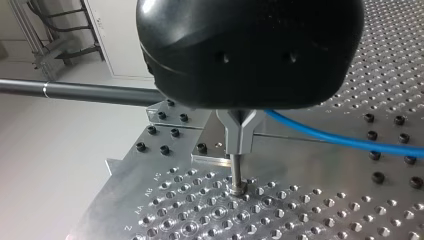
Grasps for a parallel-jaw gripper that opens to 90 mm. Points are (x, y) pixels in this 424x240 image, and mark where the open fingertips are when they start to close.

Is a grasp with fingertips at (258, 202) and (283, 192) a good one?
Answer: No

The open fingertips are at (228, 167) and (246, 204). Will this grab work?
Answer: Yes

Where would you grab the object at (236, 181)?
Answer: [[229, 174], [251, 189]]

